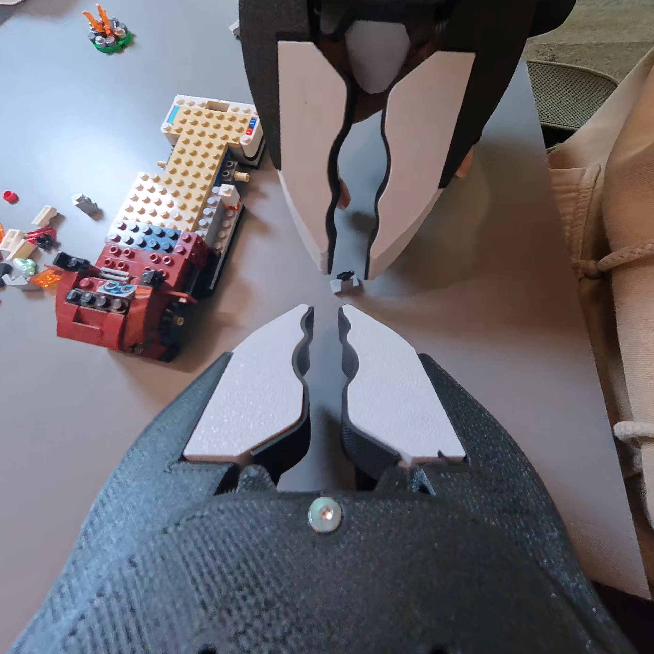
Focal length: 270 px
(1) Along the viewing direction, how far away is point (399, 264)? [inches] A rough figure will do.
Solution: ~7 inches
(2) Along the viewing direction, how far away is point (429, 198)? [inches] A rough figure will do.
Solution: ~5 inches
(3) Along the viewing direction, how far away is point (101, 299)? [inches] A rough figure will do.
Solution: ~5 inches
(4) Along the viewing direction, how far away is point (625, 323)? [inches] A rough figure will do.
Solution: ~5 inches
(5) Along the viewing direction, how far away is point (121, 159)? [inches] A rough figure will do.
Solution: ~8 inches
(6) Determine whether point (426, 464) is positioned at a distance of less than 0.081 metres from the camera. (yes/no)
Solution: yes
